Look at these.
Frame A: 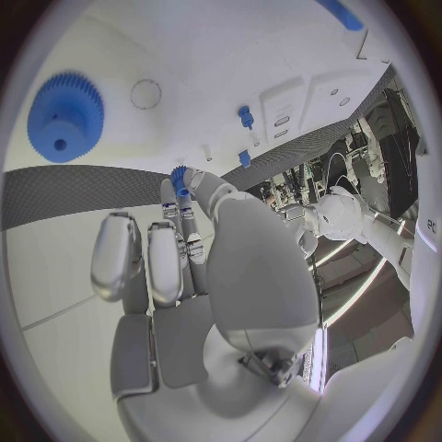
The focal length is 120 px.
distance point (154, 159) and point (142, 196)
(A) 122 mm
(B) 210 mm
(A) 122 mm
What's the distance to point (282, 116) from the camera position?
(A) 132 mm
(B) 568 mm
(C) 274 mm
(A) 132 mm
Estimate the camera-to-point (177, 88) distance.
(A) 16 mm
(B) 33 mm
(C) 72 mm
(C) 72 mm
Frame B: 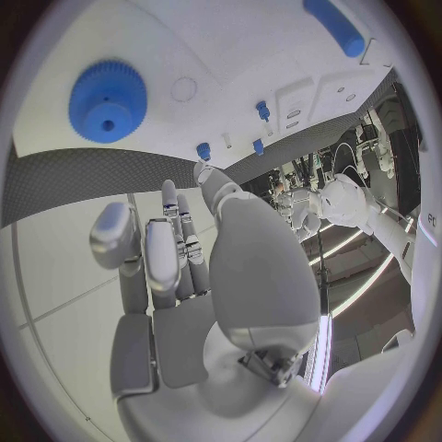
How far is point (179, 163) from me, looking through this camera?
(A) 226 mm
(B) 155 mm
(A) 226 mm
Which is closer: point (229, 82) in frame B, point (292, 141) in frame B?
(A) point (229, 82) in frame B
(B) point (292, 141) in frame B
(A) point (229, 82) in frame B
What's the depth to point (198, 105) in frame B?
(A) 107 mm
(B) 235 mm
(A) 107 mm
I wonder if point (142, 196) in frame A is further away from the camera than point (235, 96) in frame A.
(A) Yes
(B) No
(A) Yes
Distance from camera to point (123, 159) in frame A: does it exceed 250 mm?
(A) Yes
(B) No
(B) No
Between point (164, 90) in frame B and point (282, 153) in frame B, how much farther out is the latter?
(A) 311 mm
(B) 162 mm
(A) 311 mm
